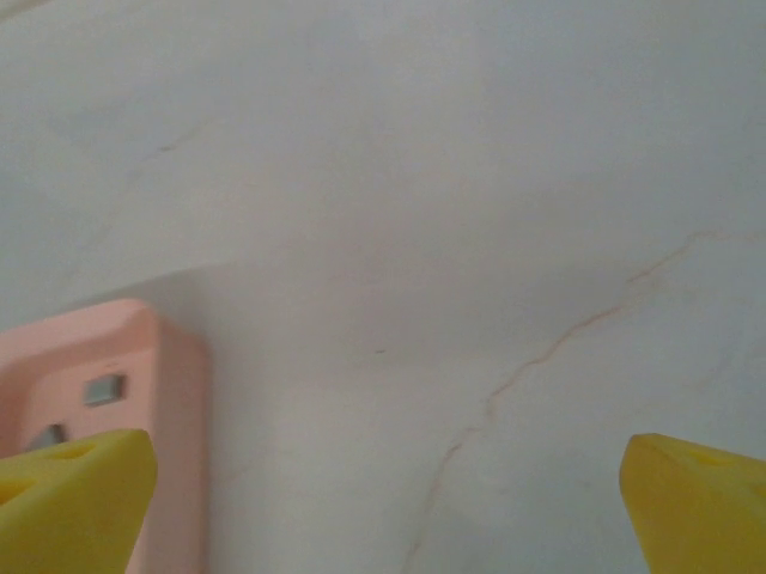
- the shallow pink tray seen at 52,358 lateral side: left
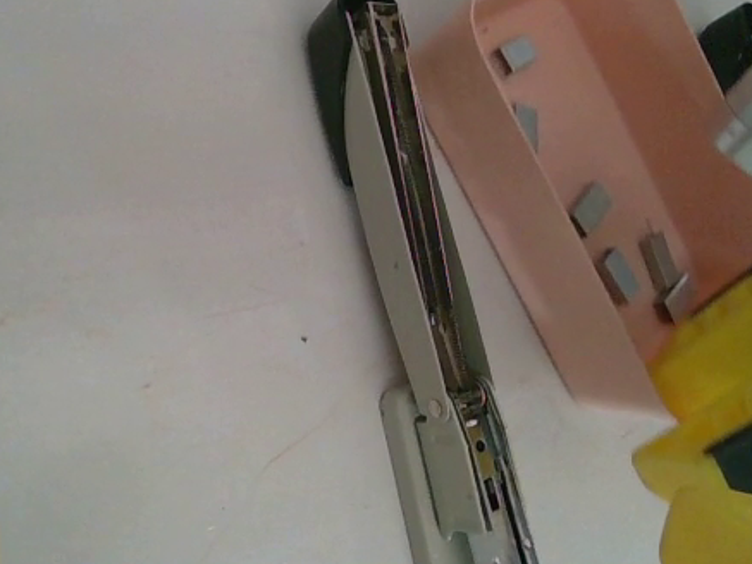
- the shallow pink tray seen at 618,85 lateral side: right
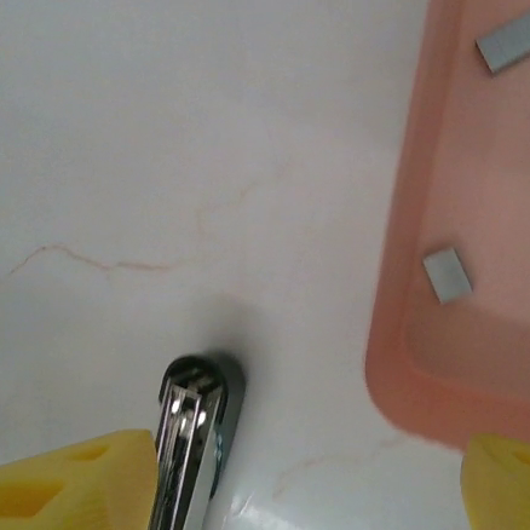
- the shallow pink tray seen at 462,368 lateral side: right
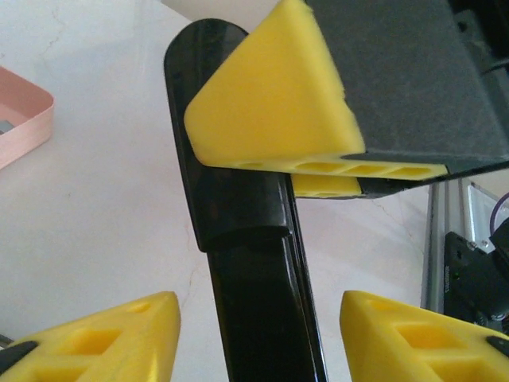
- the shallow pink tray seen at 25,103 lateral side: left
